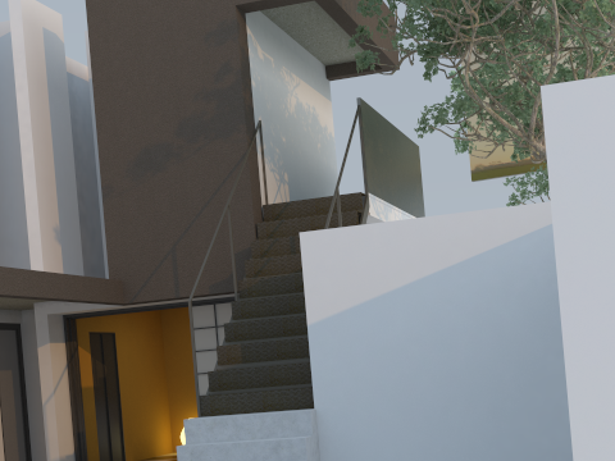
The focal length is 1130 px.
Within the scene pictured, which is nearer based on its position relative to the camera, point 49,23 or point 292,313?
point 292,313

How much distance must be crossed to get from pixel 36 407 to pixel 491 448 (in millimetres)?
6923

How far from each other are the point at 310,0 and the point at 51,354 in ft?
16.2

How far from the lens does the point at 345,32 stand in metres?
14.3

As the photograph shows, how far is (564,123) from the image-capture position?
16.9 feet

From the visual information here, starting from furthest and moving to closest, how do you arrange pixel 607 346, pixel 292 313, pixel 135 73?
pixel 135 73
pixel 292 313
pixel 607 346

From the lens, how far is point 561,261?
16.7 feet

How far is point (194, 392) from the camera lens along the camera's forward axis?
52.1 feet

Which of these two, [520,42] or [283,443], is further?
[520,42]

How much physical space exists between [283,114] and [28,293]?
14.0 ft

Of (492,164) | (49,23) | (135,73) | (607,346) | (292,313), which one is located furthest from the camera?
(492,164)

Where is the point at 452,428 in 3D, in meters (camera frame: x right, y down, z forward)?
(1.20, 1.62, 9.16)

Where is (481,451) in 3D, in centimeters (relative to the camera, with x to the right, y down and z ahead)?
(142, 180, 907)

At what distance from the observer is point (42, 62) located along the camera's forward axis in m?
13.9

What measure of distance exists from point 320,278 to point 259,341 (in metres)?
1.37

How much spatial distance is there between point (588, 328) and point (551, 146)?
0.83 m

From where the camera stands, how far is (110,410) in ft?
47.0

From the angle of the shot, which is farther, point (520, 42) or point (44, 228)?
point (44, 228)

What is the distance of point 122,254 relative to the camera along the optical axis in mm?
12544

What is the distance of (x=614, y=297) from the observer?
5.01 meters

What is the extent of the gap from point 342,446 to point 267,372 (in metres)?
1.11

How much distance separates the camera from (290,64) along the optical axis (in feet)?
46.4

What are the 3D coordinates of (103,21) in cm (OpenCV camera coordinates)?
(-225, -229, 1286)
